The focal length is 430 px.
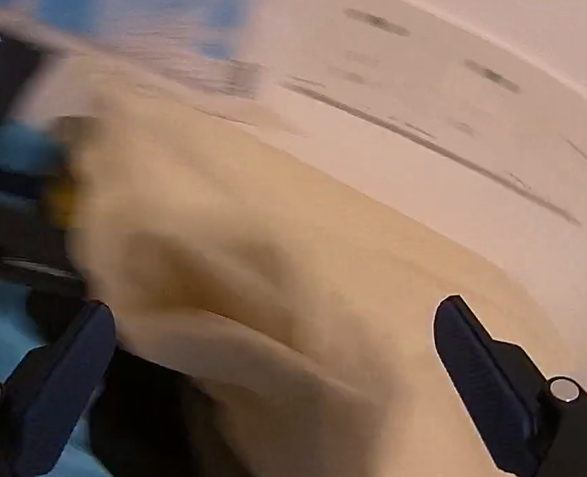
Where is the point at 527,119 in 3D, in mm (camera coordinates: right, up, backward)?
(167, 80, -265)

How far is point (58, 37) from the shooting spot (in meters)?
0.334

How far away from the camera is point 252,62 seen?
0.304m

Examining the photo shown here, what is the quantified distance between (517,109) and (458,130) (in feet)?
0.153

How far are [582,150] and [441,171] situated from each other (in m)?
0.113

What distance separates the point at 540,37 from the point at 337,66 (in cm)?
14.8

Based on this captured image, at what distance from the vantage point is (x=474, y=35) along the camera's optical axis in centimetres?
25.0

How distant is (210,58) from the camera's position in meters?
0.310

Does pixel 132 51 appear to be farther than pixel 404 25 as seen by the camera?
Yes

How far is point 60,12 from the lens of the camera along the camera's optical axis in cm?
32.1

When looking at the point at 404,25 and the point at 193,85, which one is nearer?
the point at 404,25

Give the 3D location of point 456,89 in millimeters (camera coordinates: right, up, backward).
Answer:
(114, 100, -271)

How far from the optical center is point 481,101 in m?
0.270

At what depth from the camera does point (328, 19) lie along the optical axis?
273 mm

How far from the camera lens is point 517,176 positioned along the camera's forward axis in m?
0.287

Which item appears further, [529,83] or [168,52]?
[168,52]

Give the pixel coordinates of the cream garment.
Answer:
(270, 239)

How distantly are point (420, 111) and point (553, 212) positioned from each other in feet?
0.435
